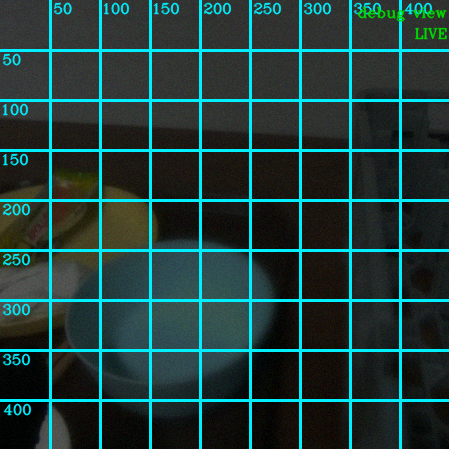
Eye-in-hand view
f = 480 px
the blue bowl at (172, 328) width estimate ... 116 mm.
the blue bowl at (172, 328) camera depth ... 319 mm.
